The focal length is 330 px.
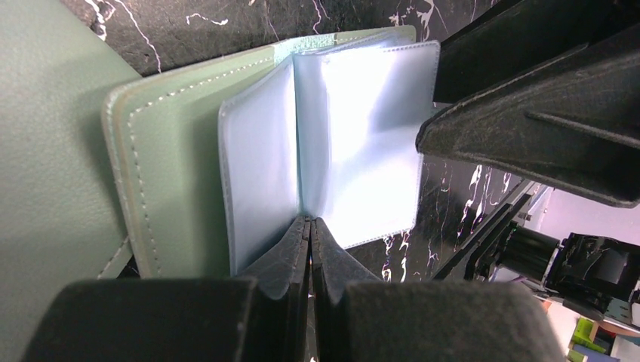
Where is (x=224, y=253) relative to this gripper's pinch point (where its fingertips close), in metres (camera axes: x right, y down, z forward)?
(-0.028, 0.006, -0.038)

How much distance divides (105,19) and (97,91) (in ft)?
0.064

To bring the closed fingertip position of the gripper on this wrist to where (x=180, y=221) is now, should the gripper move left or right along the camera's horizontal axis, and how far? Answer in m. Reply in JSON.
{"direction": "left", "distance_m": 0.036}

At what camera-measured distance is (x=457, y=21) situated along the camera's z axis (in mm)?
195

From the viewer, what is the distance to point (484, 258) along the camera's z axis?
405 millimetres

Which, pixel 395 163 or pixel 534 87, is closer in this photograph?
pixel 534 87

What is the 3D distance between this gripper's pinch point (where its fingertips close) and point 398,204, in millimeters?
46

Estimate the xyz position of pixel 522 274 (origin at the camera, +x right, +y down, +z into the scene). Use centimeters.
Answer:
(27.2, 11.8, 42.2)

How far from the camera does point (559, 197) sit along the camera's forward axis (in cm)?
64.7

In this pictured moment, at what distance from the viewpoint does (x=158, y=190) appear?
0.279 ft

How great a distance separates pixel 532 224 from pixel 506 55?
0.573 metres

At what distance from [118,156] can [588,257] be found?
0.468m

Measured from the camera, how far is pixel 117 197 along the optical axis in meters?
0.084

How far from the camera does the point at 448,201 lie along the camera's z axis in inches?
10.85

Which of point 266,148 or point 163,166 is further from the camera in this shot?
point 266,148

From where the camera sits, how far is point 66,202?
7.6 centimetres

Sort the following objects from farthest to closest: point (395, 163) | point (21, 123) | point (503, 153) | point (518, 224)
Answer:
1. point (518, 224)
2. point (395, 163)
3. point (503, 153)
4. point (21, 123)

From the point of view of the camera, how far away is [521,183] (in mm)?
469

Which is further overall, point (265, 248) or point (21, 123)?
point (265, 248)

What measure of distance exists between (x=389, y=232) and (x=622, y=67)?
4.25 inches

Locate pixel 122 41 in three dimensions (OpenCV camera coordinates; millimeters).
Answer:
(-49, -36, 82)

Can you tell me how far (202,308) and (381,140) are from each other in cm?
11.6

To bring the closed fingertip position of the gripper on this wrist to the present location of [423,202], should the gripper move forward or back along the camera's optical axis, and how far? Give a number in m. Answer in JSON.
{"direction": "forward", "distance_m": 0.091}

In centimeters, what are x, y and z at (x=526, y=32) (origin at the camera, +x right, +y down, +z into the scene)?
(8.9, -6.4, 13.5)

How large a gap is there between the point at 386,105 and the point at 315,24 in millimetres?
41

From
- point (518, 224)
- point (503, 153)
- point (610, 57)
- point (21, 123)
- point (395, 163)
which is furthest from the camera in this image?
point (518, 224)

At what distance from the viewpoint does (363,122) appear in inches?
5.05
